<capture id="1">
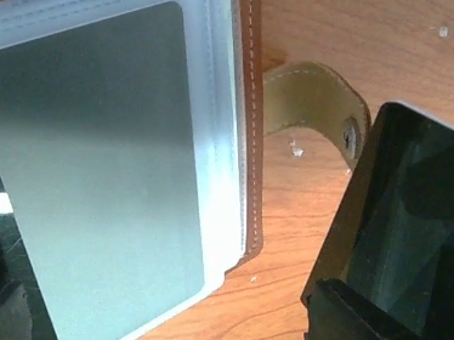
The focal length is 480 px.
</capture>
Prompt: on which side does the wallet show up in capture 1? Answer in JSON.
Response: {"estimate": "left"}

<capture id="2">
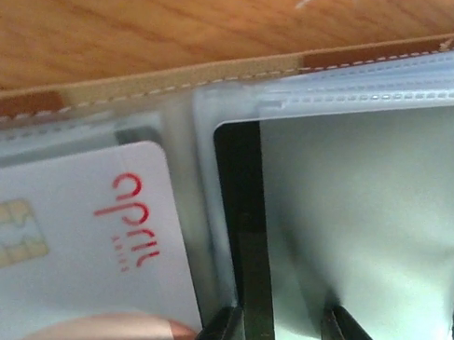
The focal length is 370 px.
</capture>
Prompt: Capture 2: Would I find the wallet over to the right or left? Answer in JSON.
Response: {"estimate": "right"}

